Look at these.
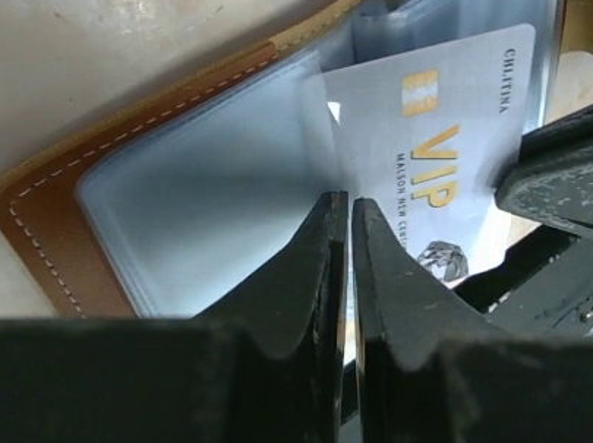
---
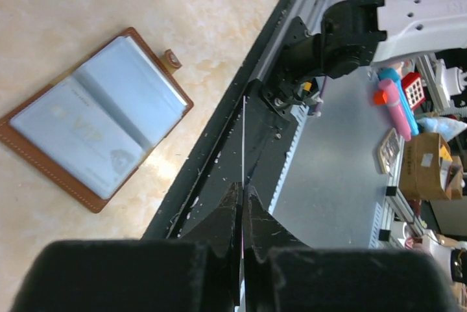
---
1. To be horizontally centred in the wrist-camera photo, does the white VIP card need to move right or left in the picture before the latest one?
left
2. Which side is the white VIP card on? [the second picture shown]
left
